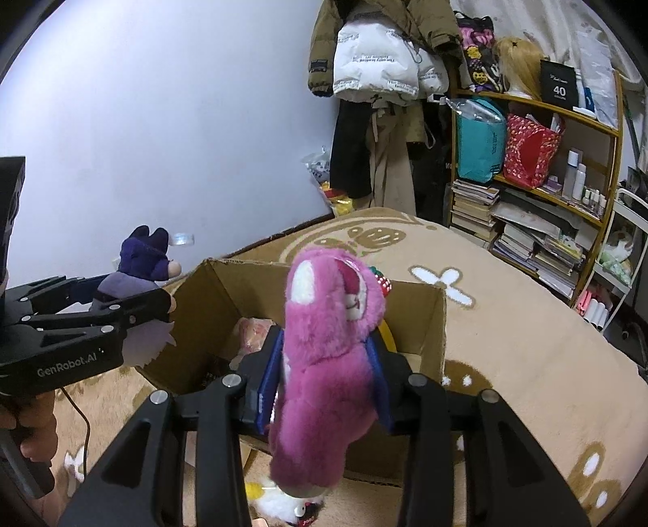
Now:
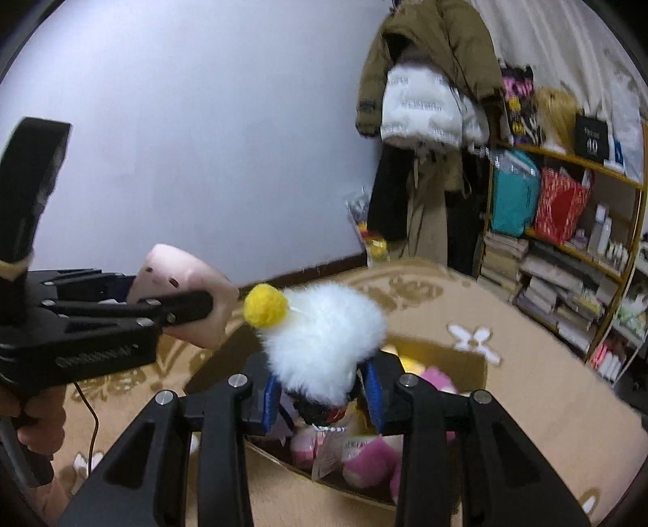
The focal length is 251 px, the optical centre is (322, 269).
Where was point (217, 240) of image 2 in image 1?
[181, 219]
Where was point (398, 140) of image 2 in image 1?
[352, 94]
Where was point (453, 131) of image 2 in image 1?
[409, 81]
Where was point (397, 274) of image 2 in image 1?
[357, 223]
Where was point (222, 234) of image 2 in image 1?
[186, 212]
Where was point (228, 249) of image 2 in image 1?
[193, 226]
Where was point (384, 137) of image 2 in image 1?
[336, 92]
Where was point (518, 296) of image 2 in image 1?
[493, 244]
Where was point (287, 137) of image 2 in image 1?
[241, 106]
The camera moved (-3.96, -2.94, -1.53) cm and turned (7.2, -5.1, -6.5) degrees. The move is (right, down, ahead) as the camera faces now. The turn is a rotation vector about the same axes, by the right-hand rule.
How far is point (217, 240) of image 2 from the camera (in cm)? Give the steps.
Same point in image 1: (181, 219)
Lens distortion: too large to triangulate
Depth by eye ≈ 112.6 cm
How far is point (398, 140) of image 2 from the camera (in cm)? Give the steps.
Same point in image 1: (352, 94)
Lens distortion: too large to triangulate
Depth by eye ≈ 75.3 cm
